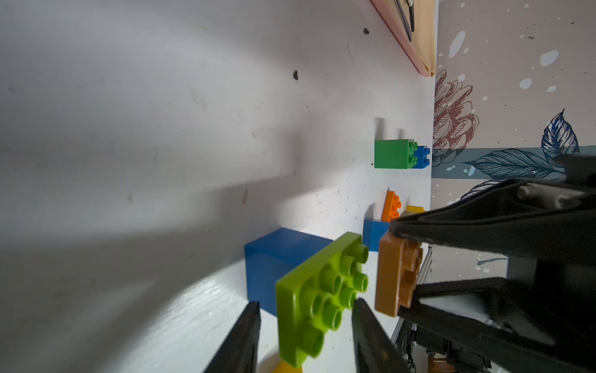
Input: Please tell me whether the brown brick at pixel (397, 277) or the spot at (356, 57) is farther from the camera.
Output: the spot at (356, 57)
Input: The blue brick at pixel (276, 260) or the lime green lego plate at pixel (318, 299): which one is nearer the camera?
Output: the lime green lego plate
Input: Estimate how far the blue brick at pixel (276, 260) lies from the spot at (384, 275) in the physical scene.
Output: approximately 2 in
